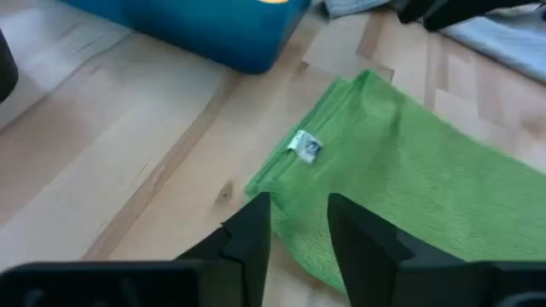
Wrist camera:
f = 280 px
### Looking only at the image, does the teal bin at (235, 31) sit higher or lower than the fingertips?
In the image, the teal bin at (235, 31) appears higher than the fingertips.

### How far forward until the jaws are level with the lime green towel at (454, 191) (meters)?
About 0.086 meters, forward only.

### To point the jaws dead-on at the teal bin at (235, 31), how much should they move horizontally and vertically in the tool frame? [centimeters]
To center the teal bin at (235, 31) on the tool axis, the gripper moves 4.0 centimeters to the left and 7.3 centimeters up.

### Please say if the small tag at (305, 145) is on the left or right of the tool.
Right, as far as I can tell.

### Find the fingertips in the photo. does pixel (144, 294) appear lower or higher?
Pixel (144, 294) is lower in the photo.

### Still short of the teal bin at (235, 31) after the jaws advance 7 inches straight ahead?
nope

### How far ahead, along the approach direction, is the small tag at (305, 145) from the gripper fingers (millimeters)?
Around 84 millimeters to go.

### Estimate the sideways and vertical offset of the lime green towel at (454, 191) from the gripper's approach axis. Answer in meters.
The alignment correction needed for the lime green towel at (454, 191) in the tool frame is 0.122 meters to the right and 0.038 meters down.

